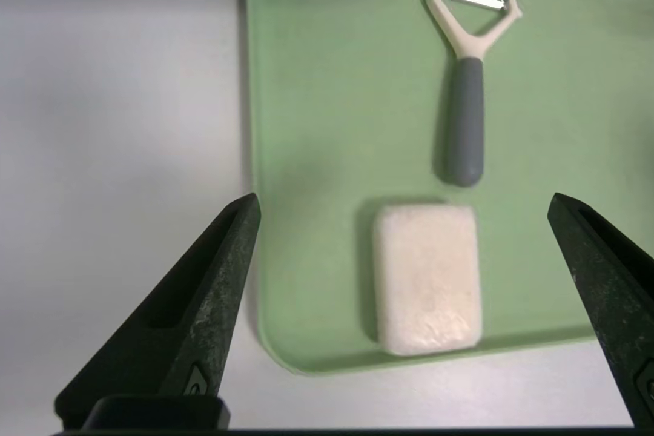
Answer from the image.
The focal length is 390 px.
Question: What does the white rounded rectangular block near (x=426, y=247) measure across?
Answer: 6.3 cm

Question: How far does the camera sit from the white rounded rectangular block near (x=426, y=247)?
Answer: 22.9 cm

